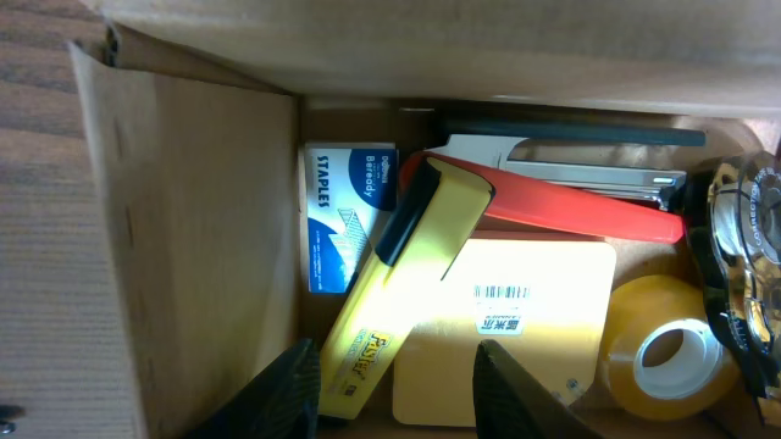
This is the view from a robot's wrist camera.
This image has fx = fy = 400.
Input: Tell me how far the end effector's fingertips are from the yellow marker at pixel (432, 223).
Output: 0.038 metres
